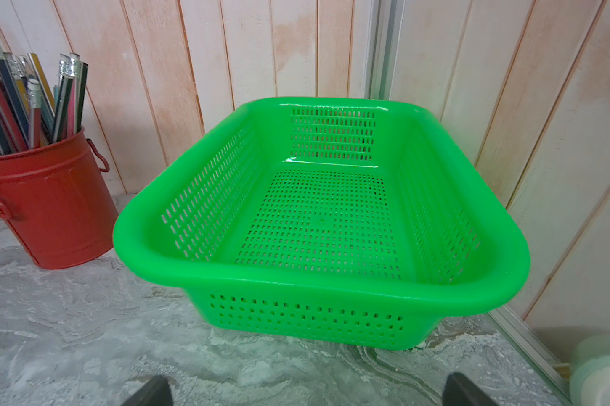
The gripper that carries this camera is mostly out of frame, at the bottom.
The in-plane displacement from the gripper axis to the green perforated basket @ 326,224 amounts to 0.019 meters to the right and 0.061 meters down.
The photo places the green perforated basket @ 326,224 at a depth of 0.348 meters.
